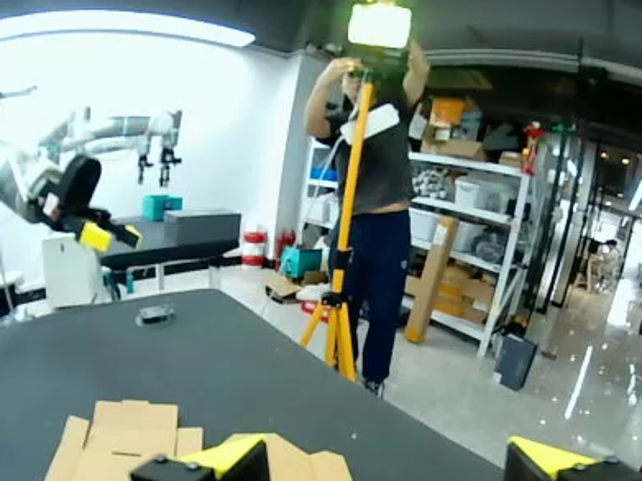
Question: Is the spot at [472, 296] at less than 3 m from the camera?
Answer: yes

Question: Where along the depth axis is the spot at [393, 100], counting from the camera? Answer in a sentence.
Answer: I'd estimate 1.27 m.

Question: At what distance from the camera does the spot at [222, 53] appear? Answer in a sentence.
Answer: Its depth is about 3.14 m.

